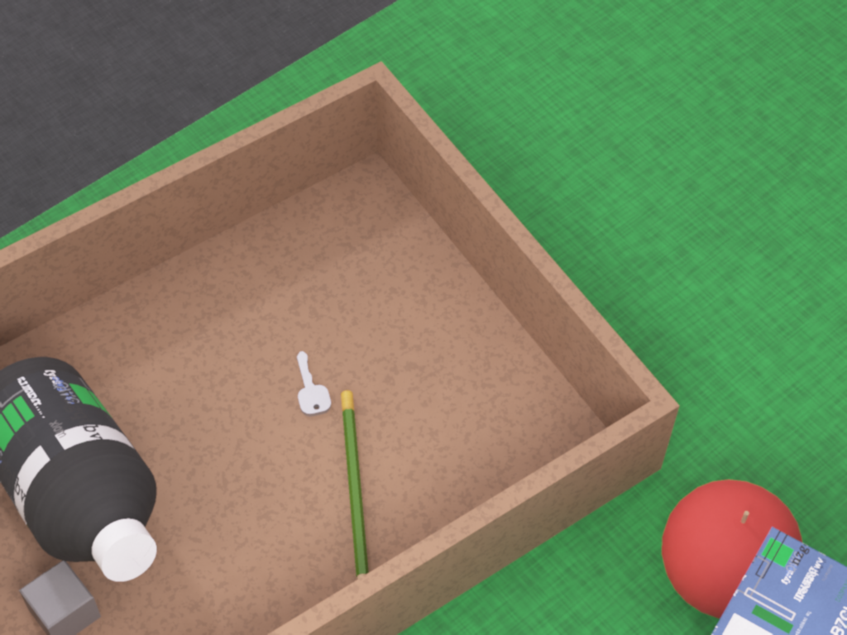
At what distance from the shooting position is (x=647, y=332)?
1020 mm

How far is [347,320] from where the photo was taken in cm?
101.8

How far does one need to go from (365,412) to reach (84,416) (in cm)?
17.7

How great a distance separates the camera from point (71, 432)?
2.859 ft

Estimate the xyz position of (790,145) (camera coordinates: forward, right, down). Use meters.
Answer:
(1.102, 0.246, -0.115)

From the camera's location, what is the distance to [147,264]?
103.2 centimetres

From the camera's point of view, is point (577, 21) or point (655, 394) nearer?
point (655, 394)

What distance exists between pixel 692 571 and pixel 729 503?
4.1 centimetres

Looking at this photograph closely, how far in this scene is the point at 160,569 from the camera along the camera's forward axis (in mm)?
926

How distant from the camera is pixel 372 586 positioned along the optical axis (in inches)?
33.26

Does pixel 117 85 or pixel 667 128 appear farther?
pixel 117 85

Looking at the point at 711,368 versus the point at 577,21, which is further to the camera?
the point at 577,21

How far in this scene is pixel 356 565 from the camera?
0.924 metres

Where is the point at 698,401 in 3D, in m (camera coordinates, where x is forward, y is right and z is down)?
(0.994, 0.166, 0.051)

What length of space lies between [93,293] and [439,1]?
336 mm

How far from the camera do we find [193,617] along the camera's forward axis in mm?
911

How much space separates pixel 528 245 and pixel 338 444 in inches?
6.39
